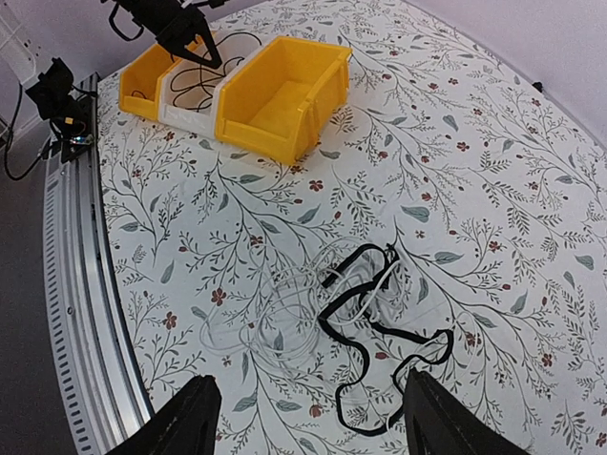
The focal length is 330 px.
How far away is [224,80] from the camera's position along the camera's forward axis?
382 mm

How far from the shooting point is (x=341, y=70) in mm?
379

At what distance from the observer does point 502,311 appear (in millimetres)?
282

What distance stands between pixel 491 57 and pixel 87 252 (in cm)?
73.4

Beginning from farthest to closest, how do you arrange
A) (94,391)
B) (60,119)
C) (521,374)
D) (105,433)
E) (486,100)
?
1. (60,119)
2. (486,100)
3. (94,391)
4. (105,433)
5. (521,374)

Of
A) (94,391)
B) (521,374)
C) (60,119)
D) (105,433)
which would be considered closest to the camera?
(521,374)

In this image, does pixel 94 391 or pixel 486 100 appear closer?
pixel 94 391

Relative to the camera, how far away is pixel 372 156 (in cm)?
39.1

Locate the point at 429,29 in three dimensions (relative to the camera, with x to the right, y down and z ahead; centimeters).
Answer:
(24.6, -38.8, 52.3)

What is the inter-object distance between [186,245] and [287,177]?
0.481ft

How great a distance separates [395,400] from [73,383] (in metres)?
0.370

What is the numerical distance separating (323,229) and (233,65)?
360 millimetres

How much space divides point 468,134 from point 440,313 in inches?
9.77

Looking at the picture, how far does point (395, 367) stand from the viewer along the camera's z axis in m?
0.277

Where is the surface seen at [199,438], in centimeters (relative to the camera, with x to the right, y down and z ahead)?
(-3.1, 6.4, 8.1)

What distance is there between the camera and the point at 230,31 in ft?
1.990

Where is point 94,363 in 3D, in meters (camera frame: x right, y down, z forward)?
(-0.251, 0.164, 0.311)

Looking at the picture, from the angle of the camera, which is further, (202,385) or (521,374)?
(521,374)

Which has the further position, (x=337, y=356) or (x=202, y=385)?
(x=337, y=356)

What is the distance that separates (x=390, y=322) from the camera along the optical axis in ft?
0.976

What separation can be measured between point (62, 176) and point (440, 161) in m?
0.610

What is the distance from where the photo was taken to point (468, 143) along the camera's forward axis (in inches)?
15.07

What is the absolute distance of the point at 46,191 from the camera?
1.518 feet
